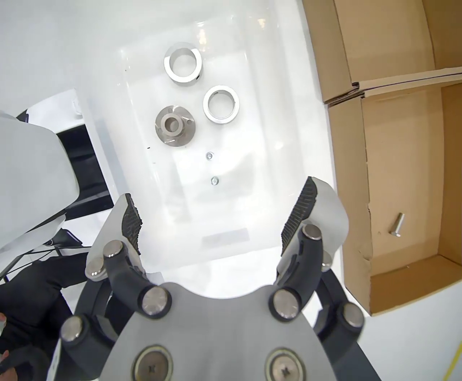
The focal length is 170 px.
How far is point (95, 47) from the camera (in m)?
0.229
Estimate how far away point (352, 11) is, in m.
0.209
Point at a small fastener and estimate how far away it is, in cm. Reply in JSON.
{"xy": [215, 180], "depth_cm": 26.6}
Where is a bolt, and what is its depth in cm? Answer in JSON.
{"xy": [398, 224], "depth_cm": 26.8}
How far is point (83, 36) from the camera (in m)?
0.226
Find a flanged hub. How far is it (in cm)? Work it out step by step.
Pixel: (175, 126)
Edges: (175, 105), (175, 147)
Size in the image = 147 − 105 = 42 px
Actual size ≈ 5.6 cm
Distance from the camera = focal length × actual size ÷ size in the image = 170 × 5.6 ÷ 42 = 22.7 cm
